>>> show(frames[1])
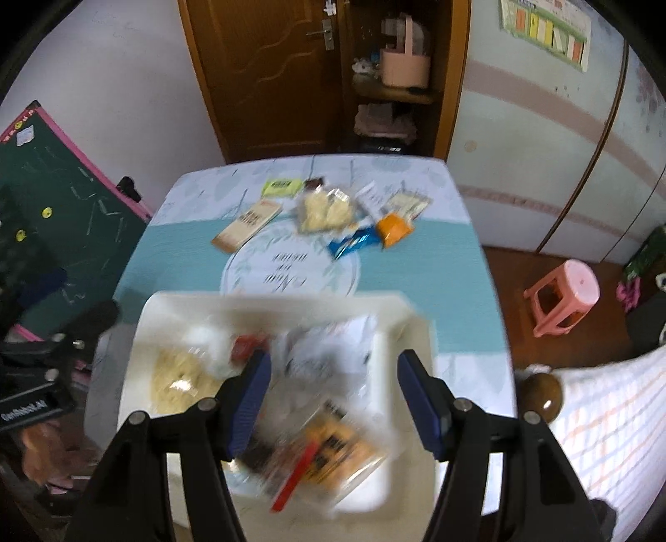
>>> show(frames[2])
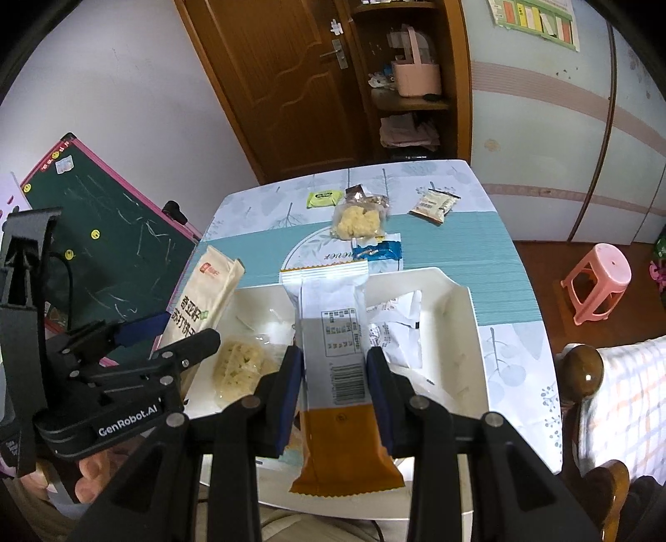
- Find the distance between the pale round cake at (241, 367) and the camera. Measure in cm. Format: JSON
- {"result_cm": 28}
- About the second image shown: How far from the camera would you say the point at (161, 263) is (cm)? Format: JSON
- {"result_cm": 66}
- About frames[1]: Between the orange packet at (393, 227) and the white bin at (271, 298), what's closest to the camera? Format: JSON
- {"result": "white bin"}
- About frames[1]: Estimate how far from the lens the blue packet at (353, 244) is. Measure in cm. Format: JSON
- {"result_cm": 36}
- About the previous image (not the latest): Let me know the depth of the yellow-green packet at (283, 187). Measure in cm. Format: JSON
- {"result_cm": 44}
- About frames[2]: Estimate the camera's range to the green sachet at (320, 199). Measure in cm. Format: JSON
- {"result_cm": 50}
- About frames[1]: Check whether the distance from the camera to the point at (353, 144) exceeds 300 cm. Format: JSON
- {"result": false}
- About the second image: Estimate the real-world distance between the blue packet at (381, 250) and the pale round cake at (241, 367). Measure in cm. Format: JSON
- {"result_cm": 26}
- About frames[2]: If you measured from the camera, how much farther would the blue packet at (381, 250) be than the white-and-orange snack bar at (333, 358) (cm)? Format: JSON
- {"result_cm": 27}
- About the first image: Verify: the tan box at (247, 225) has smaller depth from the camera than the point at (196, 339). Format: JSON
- {"result": false}
